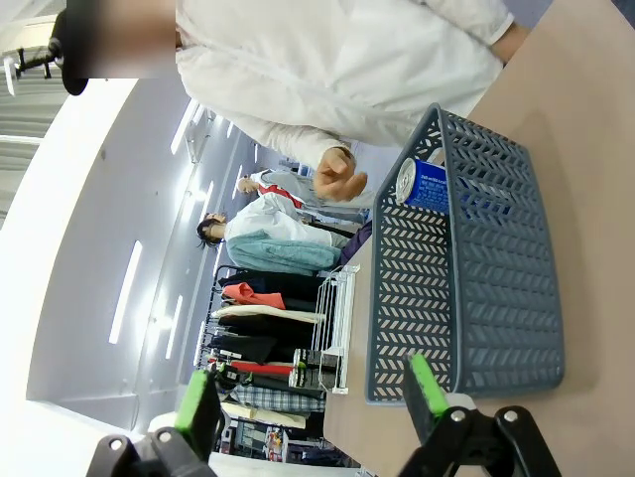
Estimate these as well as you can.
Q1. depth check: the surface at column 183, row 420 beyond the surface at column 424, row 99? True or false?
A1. False.

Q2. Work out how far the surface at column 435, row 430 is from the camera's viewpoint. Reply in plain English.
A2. The camera sees the surface at column 435, row 430 at a depth of 9.2 cm.

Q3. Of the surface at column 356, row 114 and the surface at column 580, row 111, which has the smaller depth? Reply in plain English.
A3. Looking at the surface at column 356, row 114 and the surface at column 580, row 111, what sits nearer the lens is the surface at column 580, row 111.

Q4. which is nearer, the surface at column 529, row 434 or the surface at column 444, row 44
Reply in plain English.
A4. For the surface at column 529, row 434 versus the surface at column 444, row 44, closer to the camera is the surface at column 529, row 434.

